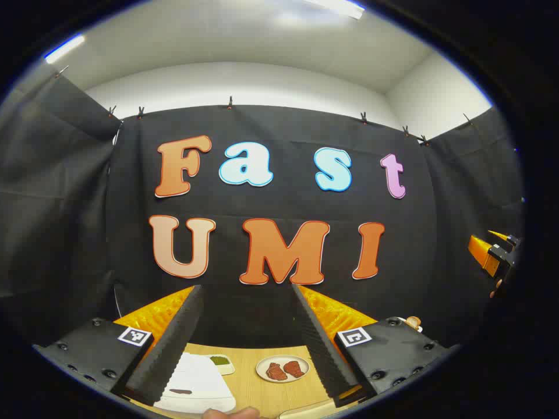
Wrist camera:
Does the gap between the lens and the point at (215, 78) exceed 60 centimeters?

yes

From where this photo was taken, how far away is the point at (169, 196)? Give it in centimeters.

approximately 73.2 centimeters

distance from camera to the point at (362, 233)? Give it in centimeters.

approximately 77.7 centimeters

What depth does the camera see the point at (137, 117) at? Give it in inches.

approximately 31.6 inches

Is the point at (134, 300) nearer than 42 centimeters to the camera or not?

no

